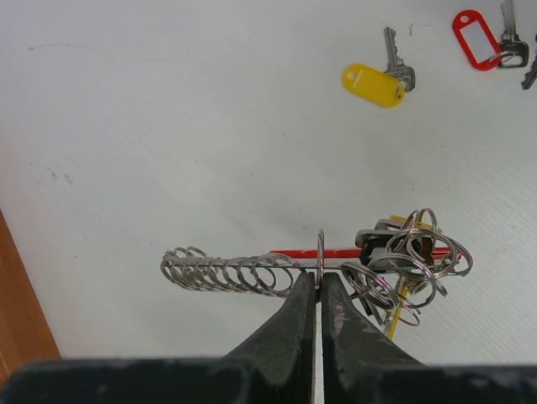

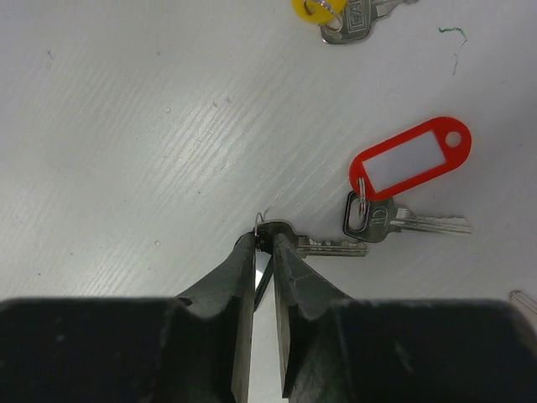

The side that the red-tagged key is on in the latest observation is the right.
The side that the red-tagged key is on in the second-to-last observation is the right.
